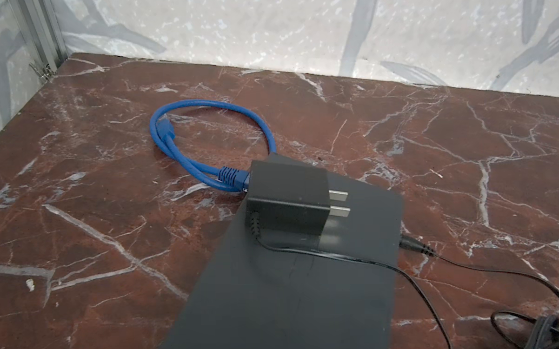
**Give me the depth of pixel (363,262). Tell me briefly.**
That's 18.8 centimeters.

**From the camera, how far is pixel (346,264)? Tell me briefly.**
Around 18.5 centimeters.

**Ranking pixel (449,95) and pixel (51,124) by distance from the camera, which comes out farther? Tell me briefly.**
That's pixel (449,95).

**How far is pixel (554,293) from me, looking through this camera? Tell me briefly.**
The depth is 22.4 centimeters.

